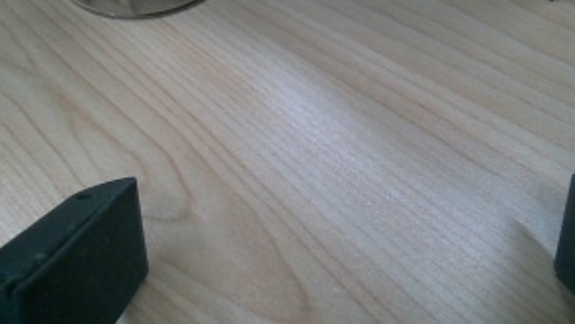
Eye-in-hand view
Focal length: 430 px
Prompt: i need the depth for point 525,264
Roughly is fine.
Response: 4in

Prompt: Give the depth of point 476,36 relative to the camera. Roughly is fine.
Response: 5in

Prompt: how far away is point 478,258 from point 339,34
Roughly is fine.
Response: 3in

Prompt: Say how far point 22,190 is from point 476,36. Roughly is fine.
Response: 5in

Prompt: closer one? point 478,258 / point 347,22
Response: Point 478,258

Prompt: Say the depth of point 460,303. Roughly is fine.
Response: 4in

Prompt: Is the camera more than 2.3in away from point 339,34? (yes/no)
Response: Yes

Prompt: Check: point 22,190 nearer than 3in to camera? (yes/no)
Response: No

